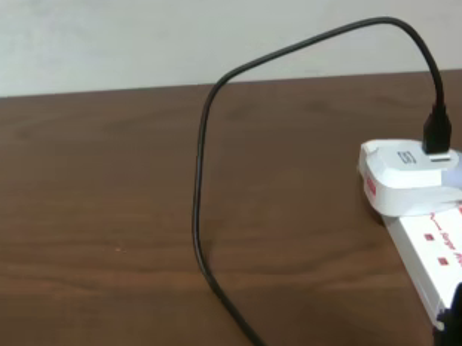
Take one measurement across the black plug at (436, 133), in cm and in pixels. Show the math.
Physical span ≈ 3.2 cm
Edges: (436, 106), (436, 153)
Span in the image = 153 - 106 = 47 px
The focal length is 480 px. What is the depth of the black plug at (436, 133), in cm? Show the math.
Depth = focal length * physical span / span in the image = 480 * 3.2 / 47 = 32.7 cm
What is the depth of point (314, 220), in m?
0.367
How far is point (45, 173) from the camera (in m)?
0.465
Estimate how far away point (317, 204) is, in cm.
38.5
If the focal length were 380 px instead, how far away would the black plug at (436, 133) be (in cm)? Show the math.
Depth = focal length * physical span / span in the image = 380 * 3.2 / 47 = 25.9 cm
